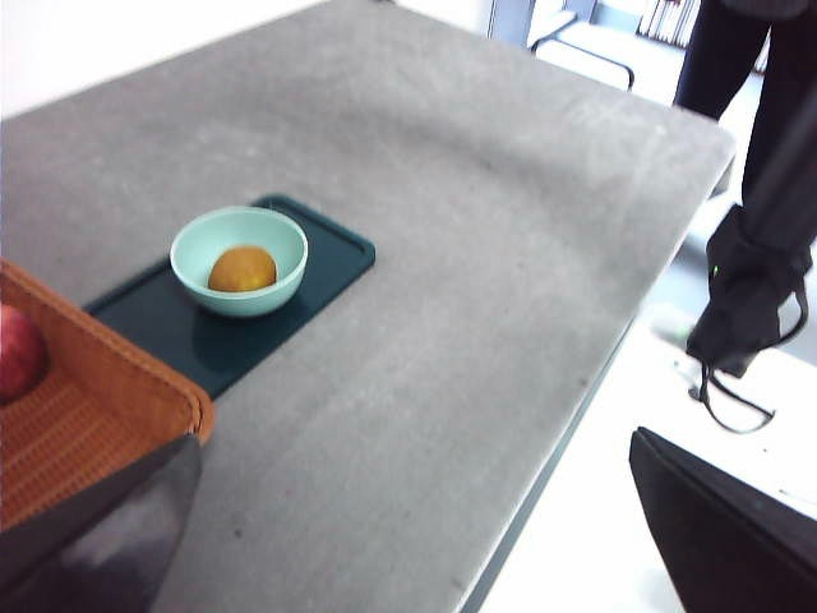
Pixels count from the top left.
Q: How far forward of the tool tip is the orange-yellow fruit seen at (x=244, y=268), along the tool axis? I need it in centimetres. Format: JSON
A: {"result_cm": 40.5}
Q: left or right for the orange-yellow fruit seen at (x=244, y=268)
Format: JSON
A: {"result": "left"}
